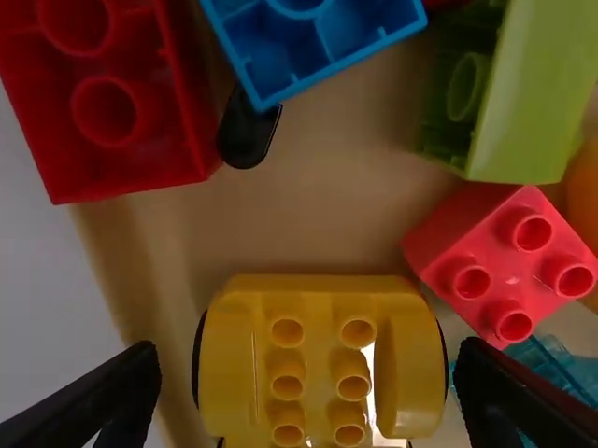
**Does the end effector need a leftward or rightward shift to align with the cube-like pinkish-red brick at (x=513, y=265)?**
Right

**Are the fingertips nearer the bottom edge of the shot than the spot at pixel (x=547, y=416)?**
No

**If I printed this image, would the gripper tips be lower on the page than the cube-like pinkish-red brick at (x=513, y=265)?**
Yes

